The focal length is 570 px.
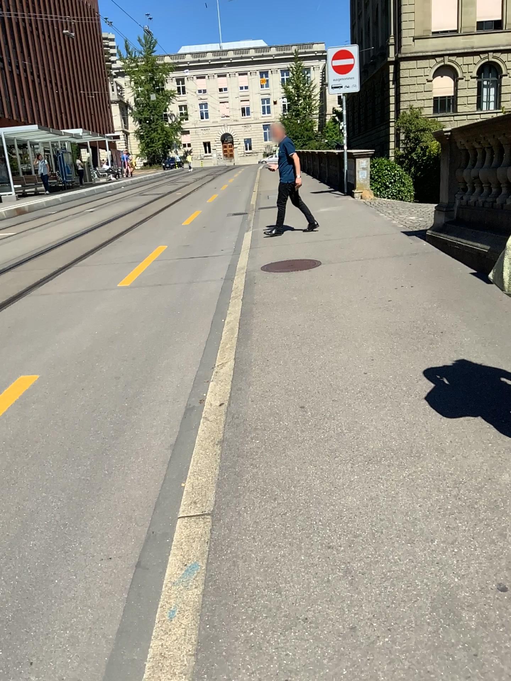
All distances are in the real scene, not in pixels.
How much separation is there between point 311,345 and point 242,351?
1.62 feet

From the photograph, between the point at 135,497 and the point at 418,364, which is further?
the point at 418,364

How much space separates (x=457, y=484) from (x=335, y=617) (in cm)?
85

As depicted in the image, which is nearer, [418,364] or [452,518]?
[452,518]

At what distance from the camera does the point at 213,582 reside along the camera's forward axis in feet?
6.38

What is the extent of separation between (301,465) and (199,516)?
20.4 inches

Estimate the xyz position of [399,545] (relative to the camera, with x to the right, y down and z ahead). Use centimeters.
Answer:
(50, 73, 201)

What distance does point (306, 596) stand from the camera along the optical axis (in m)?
1.83

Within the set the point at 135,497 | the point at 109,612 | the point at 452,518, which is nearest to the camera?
the point at 109,612

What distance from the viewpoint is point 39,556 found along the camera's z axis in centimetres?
230

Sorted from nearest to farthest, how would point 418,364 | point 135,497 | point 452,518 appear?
1. point 452,518
2. point 135,497
3. point 418,364

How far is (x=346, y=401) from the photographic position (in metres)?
3.14

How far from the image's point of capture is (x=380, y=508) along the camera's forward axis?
7.25 ft

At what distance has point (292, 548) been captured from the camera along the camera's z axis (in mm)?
2055

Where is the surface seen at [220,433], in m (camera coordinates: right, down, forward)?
(-0.19, 0.50, 2.96)

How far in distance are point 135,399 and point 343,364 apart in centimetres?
137

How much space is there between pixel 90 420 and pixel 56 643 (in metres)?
1.72

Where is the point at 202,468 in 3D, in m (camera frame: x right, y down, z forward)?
(-0.25, 0.61, 2.66)

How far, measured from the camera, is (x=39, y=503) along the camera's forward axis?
266cm

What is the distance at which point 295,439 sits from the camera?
2.81 meters

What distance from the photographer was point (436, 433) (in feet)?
8.89

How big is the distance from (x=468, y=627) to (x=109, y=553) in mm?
1351

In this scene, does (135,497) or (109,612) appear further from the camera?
(135,497)
